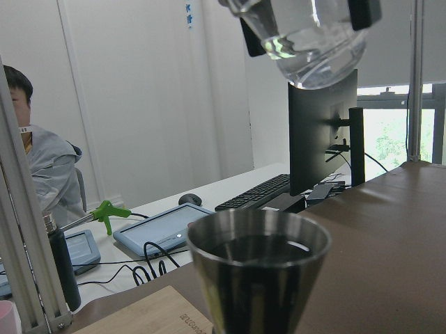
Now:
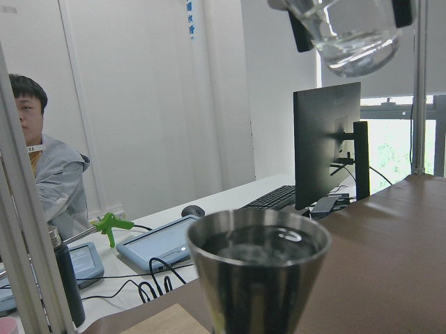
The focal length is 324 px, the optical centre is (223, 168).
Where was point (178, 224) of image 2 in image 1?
[175, 212]
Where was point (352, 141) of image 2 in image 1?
[347, 128]
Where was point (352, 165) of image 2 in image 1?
[348, 152]
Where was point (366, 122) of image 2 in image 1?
[361, 109]
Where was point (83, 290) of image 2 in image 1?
[80, 276]
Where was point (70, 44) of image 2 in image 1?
[67, 33]
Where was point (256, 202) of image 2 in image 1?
[252, 190]
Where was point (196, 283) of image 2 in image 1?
[190, 266]
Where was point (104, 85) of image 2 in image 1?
[101, 75]
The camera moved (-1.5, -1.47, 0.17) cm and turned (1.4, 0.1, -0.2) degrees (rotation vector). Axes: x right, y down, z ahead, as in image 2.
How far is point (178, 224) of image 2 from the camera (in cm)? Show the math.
Match in image 1: (175, 212)
Lens distortion: small
Corrected for the turn = (175, 212) rotated by (-1.4, -0.1, 0.2) degrees = (174, 220)
Disparity in x = 174 − 178 = -4 px, too small to triangulate
Depth ≈ 111.8 cm
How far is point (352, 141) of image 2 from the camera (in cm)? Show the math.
Match in image 1: (347, 128)
Lens distortion: small
Corrected for the turn = (347, 128) rotated by (-1.4, -0.1, 0.2) degrees = (346, 136)
Disparity in x = 346 − 352 = -6 px, too small to triangulate
Depth ≈ 109.8 cm
